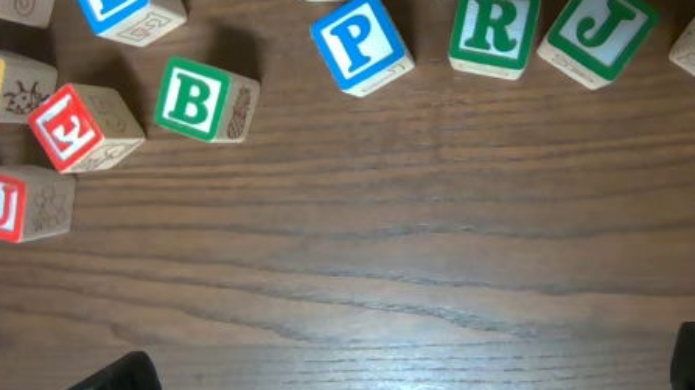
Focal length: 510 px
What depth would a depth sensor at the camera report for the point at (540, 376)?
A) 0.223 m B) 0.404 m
A
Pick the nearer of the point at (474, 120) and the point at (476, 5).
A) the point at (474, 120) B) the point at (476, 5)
B
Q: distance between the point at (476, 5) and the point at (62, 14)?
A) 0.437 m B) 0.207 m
B
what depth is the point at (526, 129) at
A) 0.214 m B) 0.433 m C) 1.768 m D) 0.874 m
A
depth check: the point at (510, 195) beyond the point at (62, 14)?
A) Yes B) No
B
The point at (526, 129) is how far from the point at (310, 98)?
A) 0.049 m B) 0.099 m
B
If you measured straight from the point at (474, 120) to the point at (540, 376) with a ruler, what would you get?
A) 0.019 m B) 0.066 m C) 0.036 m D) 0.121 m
D
